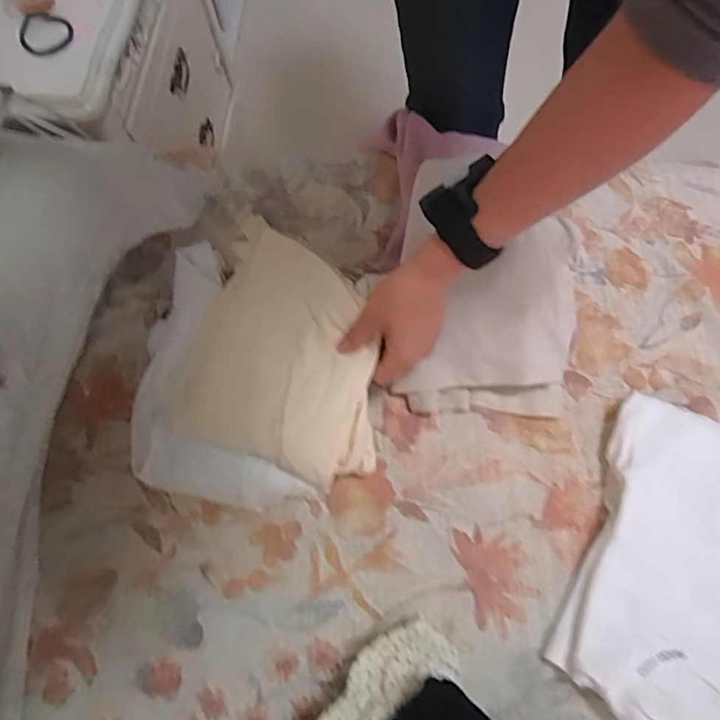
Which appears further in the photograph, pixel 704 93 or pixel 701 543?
pixel 701 543

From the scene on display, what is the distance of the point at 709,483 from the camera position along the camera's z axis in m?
0.48

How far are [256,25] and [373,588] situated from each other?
2.21 metres

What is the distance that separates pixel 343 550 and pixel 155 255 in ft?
1.21

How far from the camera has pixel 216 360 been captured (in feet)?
1.70

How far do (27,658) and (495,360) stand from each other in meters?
0.48

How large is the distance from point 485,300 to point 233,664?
0.39m

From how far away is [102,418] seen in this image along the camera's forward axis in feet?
1.74

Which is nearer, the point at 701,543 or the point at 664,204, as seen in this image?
the point at 701,543

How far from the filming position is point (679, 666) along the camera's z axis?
44.5 centimetres

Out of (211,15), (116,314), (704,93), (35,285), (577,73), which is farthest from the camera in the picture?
(211,15)

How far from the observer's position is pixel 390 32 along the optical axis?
91.77 inches

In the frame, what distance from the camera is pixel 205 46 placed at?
1.01 m

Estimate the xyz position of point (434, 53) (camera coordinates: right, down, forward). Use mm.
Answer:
(86, -354, 569)

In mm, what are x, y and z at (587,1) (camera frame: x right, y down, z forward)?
(284, -447, 600)

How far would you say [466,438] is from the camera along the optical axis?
20.59 inches

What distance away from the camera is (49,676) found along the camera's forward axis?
0.48 meters

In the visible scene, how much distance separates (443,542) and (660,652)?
0.638 feet

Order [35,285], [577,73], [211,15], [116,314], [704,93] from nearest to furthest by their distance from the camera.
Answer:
[704,93]
[577,73]
[35,285]
[116,314]
[211,15]

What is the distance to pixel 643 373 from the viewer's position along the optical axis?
1.751 feet

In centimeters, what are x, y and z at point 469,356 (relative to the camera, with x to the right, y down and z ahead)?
(10.7, -0.5, 50.0)

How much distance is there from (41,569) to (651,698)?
0.53m
